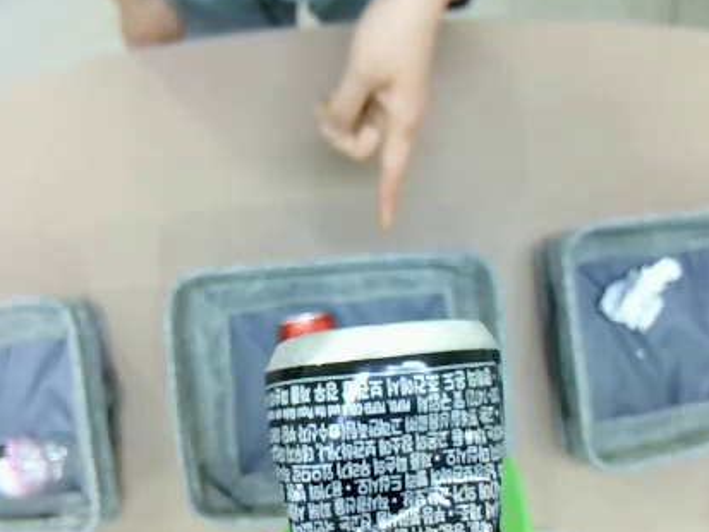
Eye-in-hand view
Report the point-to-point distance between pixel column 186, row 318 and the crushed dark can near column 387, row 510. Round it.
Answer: 49 centimeters
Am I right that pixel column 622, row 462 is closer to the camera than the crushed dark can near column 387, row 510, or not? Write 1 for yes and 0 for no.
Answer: 0
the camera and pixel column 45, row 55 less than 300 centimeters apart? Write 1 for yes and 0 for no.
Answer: 1
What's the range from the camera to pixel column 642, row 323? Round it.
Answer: 58 centimeters
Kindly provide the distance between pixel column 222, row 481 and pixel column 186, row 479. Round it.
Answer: 6 centimeters
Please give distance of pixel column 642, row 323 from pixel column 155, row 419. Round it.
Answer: 49 centimeters
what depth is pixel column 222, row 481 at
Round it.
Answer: 56 centimeters
